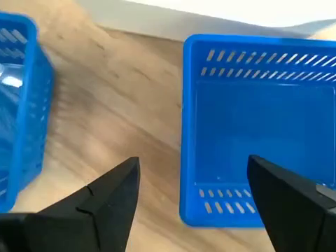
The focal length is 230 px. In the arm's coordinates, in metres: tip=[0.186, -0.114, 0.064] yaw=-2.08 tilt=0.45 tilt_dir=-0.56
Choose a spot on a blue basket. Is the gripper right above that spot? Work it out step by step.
Blue basket: pixel (282, 126)
Where the gripper would land: (185, 156)
Gap right in the image ~ 0.087 m
Gap up in the image ~ 0.027 m
Image right, in the arm's axes = (cos(yaw), sin(yaw)) = (cos(-2.08), sin(-2.08)) = (-0.487, -0.873)
Image up, in the arm's axes = (-sin(yaw), cos(yaw)) = (0.873, -0.487)
Move = gap right * image right + gap up * image up = 0.087 * (-0.487, -0.873) + 0.027 * (0.873, -0.487) = (-0.019, -0.089) m
Target = tip + move = (0.186, -0.114) + (-0.019, -0.089) = (0.167, -0.203) m
Distance to move = sqrt((-0.019)**2 + (-0.089)**2) = 0.091 m
Lined up (within 0.02 m)? 0.091 >= 0.02, so no
